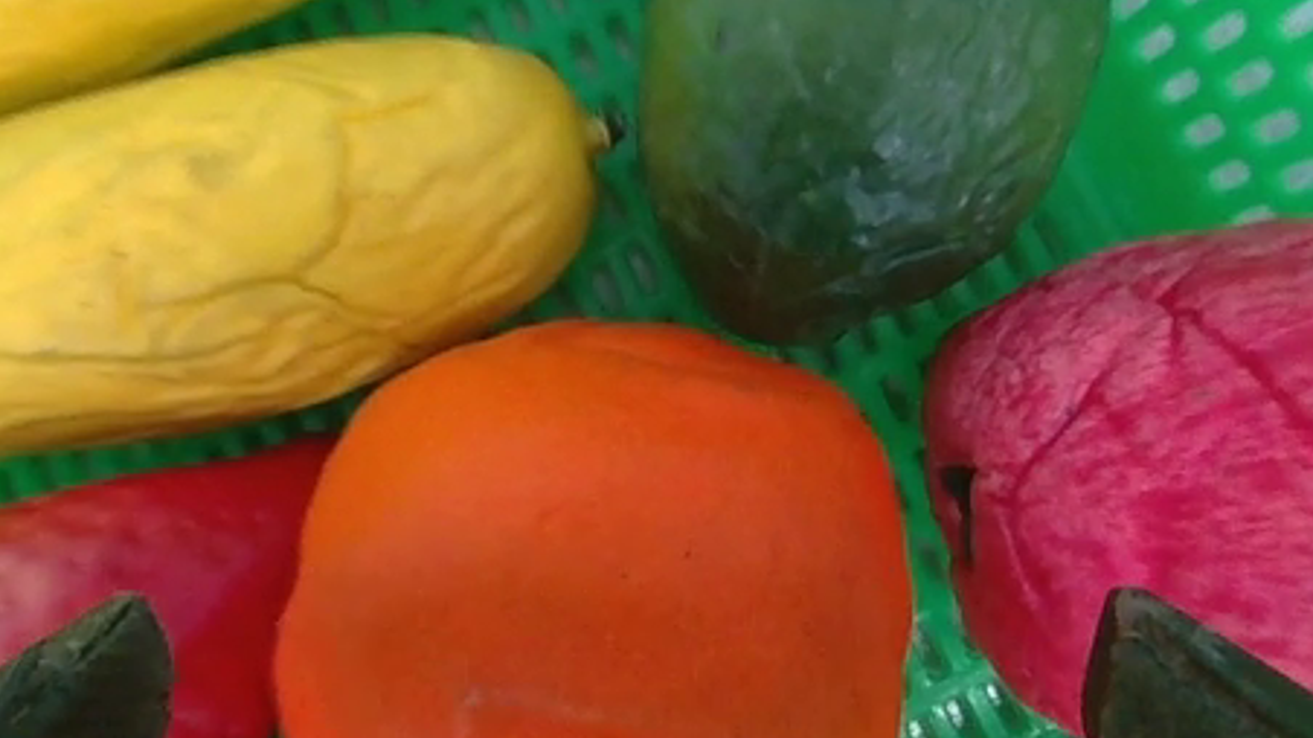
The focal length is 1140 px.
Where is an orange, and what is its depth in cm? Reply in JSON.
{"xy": [596, 634], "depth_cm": 10.7}
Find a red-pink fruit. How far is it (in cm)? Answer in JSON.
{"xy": [1253, 422], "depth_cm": 11.2}
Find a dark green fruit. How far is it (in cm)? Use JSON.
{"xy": [878, 7], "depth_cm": 12.9}
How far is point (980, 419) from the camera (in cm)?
13.1
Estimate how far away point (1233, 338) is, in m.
0.115
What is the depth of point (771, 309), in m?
0.141
